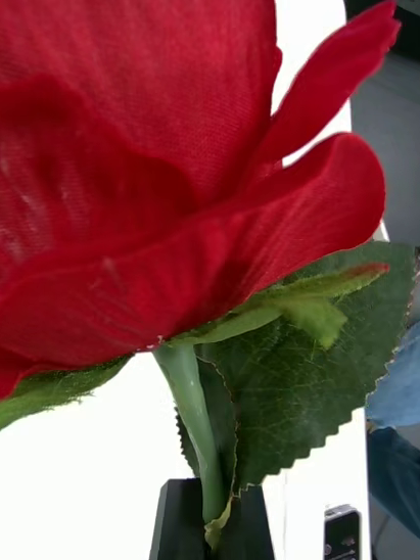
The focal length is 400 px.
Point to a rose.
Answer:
(137,166)

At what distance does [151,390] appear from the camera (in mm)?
312

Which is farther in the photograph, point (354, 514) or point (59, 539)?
point (354, 514)

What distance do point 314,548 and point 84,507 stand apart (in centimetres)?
16.6

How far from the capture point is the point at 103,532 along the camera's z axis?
29.8cm

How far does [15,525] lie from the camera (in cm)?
27.0

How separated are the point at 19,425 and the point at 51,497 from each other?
0.059 metres

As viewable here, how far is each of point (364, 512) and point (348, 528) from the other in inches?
1.08

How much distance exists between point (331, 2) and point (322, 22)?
0.081 feet

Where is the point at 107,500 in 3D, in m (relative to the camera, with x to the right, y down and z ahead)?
(-0.078, 0.168, 0.299)

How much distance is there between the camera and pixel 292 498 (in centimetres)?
26.1

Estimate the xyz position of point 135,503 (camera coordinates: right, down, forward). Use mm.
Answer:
(-58, 175, 308)

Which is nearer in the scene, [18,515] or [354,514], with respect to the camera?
[18,515]

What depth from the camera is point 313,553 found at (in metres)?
0.263

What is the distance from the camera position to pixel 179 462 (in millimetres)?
321

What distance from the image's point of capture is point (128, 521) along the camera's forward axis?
1.003ft

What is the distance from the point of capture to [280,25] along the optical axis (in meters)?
0.350
